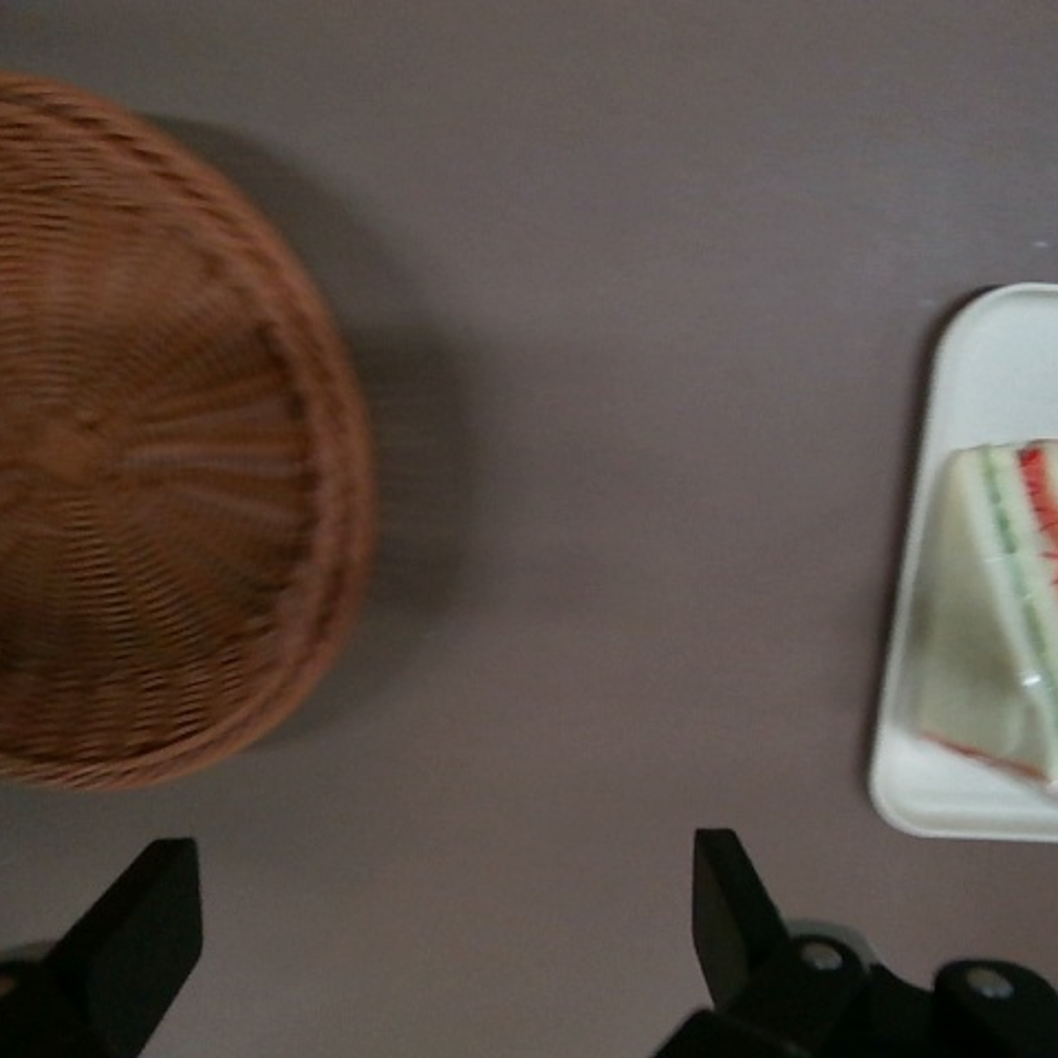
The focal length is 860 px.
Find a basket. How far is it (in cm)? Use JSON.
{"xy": [73, 428], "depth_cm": 37.7}
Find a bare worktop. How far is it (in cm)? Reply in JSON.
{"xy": [635, 333], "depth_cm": 37.4}
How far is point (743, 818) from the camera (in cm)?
44.3
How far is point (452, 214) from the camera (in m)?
0.362
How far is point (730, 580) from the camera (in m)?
0.406
